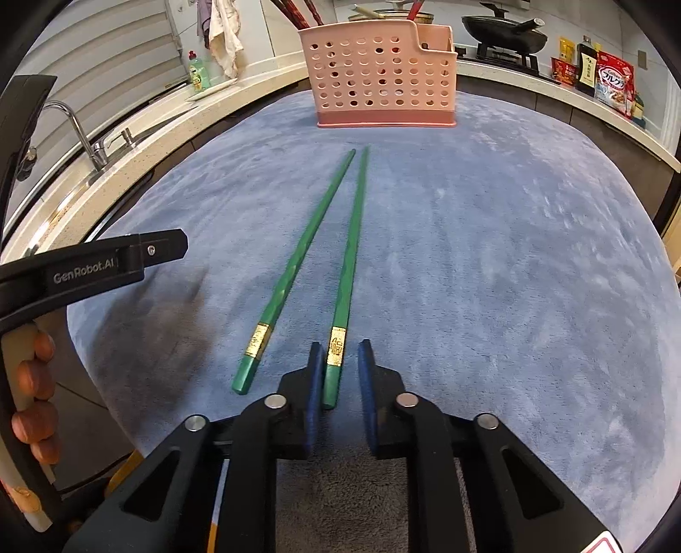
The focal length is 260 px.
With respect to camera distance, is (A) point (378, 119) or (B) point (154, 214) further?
(A) point (378, 119)

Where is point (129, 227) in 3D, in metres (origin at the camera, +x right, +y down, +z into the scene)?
(-0.266, -0.073, 0.244)

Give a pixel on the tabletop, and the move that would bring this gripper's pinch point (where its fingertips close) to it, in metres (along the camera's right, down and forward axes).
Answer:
(510,277), offset (0.102, -0.042, 0.008)

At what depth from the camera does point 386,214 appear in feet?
0.596

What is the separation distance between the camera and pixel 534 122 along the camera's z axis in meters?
0.295

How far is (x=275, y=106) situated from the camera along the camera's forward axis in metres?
0.444

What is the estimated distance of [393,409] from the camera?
0.247 feet

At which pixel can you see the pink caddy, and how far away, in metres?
[383,72], 0.233 metres

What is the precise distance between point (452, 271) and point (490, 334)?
1.74 inches

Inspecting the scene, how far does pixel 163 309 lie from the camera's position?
16.0 centimetres

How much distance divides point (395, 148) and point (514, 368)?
0.231 m

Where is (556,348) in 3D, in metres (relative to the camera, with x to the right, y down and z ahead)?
(0.118, 0.034, 0.106)

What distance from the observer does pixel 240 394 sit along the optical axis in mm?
119

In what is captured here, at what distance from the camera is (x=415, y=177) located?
0.207m

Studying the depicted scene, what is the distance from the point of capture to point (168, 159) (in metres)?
0.361

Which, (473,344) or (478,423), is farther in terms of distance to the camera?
(473,344)

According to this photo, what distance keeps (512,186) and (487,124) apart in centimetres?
17.3

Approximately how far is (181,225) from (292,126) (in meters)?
0.225

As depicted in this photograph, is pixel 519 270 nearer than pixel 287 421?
No
